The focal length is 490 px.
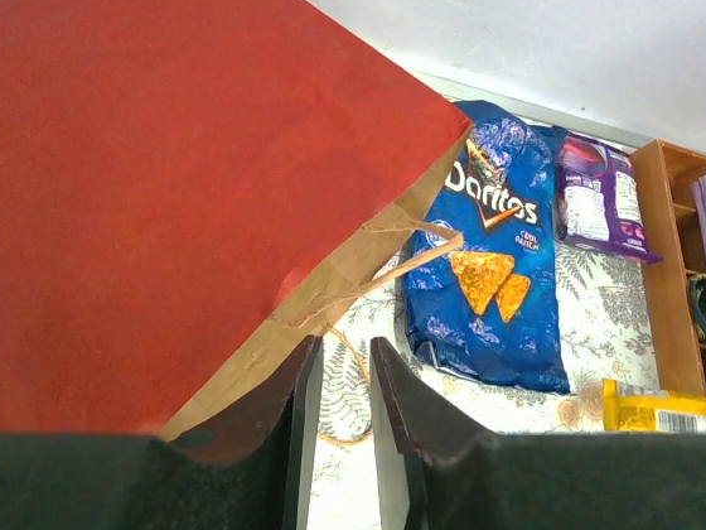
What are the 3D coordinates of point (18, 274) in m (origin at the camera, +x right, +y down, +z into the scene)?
(-0.146, 0.004, 0.212)

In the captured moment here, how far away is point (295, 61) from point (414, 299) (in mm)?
223

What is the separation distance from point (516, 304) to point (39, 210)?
0.406m

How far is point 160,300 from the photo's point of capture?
0.713 feet

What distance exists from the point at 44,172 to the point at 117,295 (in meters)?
0.077

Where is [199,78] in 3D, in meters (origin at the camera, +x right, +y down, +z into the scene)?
(-0.088, -0.106, 0.284)

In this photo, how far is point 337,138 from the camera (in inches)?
11.13

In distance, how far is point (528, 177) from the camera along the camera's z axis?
52.9 centimetres

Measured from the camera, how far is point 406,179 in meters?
0.281

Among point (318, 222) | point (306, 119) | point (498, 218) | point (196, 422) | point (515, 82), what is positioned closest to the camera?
point (196, 422)

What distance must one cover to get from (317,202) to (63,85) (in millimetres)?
150

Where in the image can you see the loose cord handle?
(416, 258)

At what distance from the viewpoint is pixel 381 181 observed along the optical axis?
27.4cm

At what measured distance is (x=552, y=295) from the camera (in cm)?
50.7

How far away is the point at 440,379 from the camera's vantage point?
44.5cm

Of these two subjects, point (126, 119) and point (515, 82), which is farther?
point (515, 82)

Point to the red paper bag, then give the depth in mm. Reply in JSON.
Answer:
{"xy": [140, 191], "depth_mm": 241}

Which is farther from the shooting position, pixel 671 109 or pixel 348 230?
pixel 671 109

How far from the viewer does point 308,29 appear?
1.069ft
